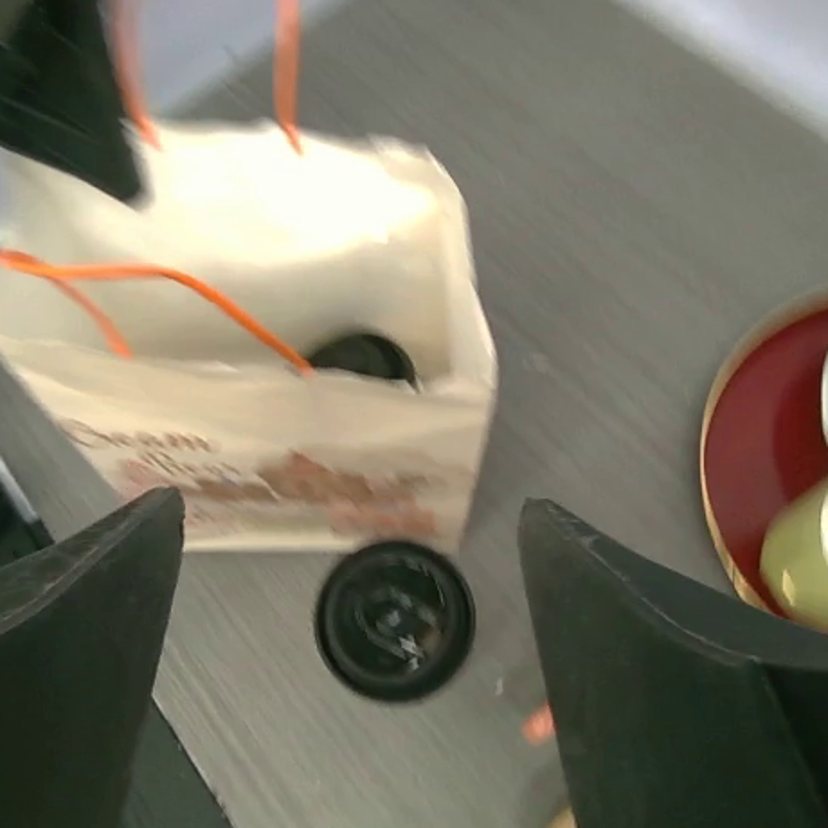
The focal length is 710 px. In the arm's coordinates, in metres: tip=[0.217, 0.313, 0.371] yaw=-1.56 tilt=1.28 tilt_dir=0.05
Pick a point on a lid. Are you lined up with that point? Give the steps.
Lid: pixel (396, 607)
Spot straight below the gripper: (414, 643)
Gap right in the picture ≈ -0.009 m
Gap up in the picture ≈ 0.018 m
Picture right, in the arm's axes = (cos(yaw), sin(yaw)) = (cos(-1.56), sin(-1.56)) = (0.011, -1.000)
Picture up, in the arm's axes = (-sin(yaw), cos(yaw)) = (1.000, 0.011)
Move = gap right · picture right + gap up · picture up = -0.009 · (0.011, -1.000) + 0.018 · (1.000, 0.011) = (0.018, 0.009) m
Target = tip + move = (0.217, 0.313) + (0.018, 0.009) = (0.235, 0.322) m
Distance to move = √(0.018² + 0.009²) = 0.02012 m
Lined up (within 0.02 m)? 0.02012 ≥ 0.02, so no
